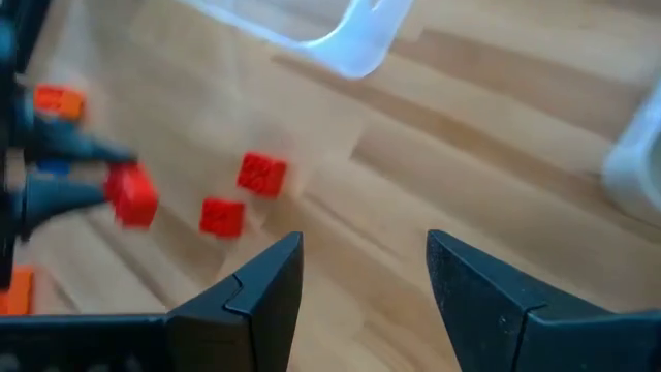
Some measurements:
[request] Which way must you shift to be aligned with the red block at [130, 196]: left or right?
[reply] left
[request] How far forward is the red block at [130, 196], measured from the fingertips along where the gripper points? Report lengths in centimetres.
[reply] 12.9 cm
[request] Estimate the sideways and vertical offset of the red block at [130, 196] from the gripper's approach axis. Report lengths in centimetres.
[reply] 16.1 cm left / 3.6 cm down
